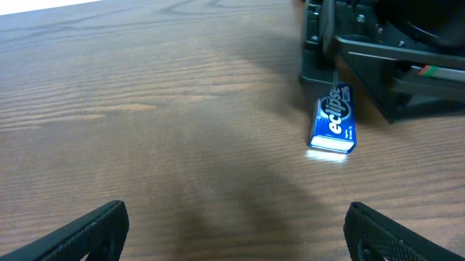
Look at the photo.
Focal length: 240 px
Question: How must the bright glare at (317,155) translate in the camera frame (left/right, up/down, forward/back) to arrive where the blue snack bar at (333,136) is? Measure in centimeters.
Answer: Right: 1 centimeter; up: 2 centimeters; back: 2 centimeters

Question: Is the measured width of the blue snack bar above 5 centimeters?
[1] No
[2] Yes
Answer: 1

